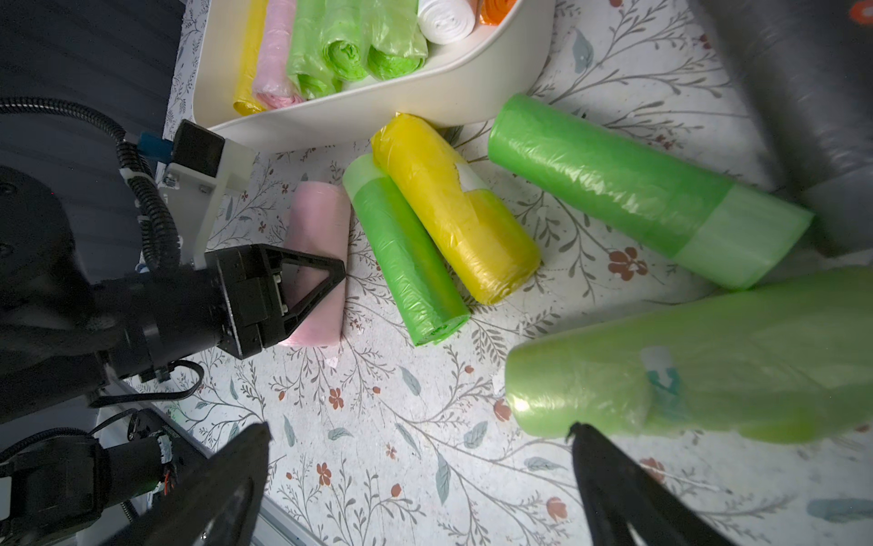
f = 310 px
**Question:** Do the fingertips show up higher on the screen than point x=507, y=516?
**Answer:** Yep.

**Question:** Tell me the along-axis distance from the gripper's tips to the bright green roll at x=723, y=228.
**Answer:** Roughly 7 cm.

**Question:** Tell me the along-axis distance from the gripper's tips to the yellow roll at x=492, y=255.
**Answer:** Roughly 10 cm.

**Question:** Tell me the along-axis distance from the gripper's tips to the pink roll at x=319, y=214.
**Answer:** Roughly 19 cm.

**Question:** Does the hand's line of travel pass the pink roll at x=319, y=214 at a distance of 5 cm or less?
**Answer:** Nope.

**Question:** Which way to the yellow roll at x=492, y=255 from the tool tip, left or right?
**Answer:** Right.

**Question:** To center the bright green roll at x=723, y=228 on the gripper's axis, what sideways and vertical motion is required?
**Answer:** 13 cm to the right; 4 cm up.

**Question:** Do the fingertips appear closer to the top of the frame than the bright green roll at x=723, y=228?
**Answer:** Nope.

